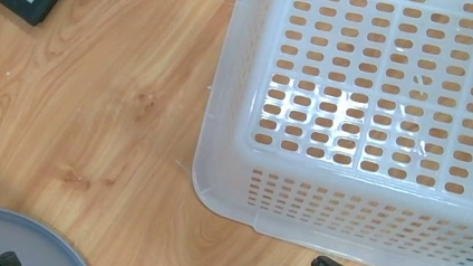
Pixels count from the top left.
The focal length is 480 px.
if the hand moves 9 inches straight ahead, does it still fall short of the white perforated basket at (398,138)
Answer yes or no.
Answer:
No
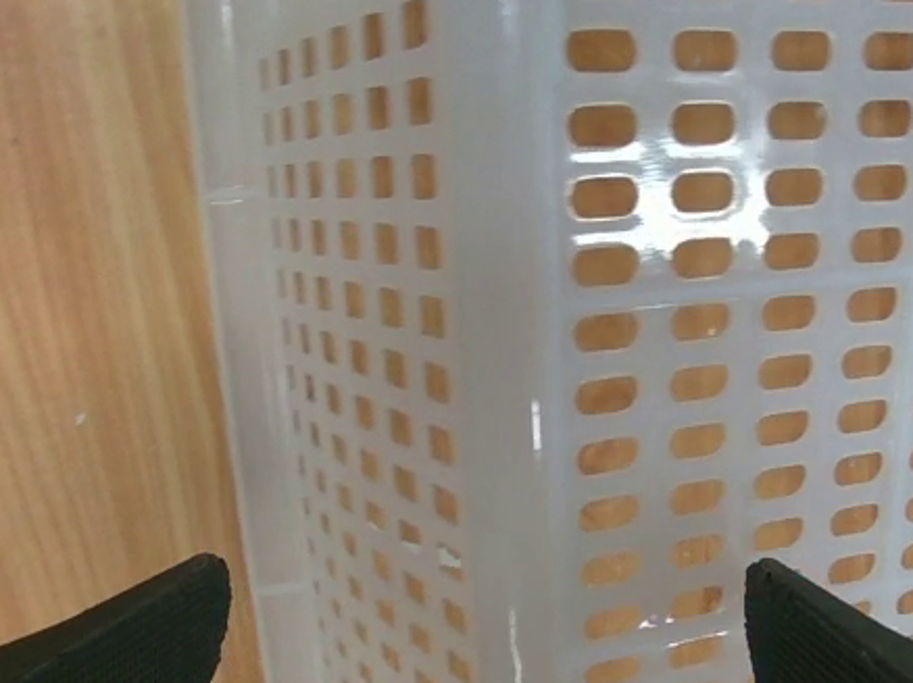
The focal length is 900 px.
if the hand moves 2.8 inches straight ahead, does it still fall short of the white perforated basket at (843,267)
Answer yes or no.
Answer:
No
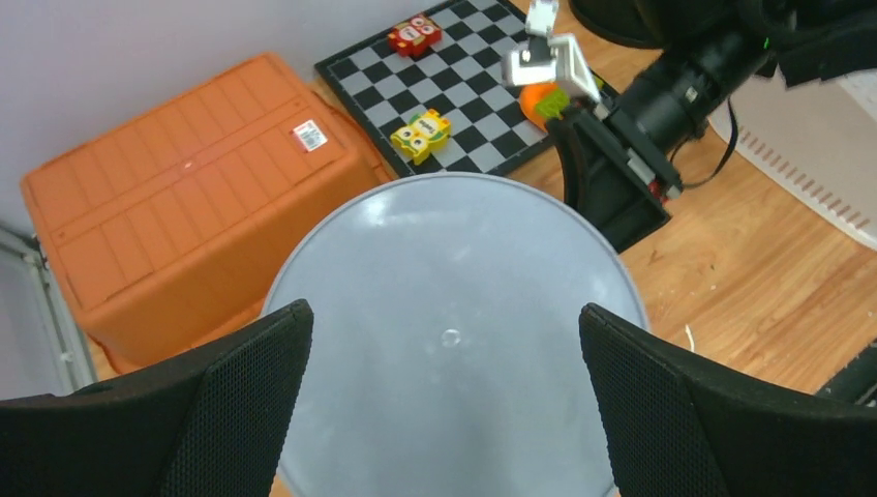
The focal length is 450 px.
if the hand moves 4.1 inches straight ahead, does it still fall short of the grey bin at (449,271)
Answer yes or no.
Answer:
No
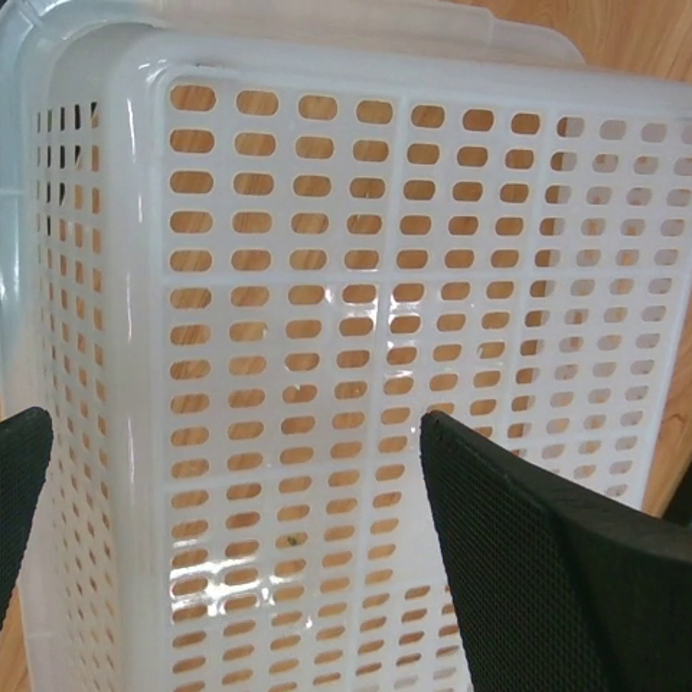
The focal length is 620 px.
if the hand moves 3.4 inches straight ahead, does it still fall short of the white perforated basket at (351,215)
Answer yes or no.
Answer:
No
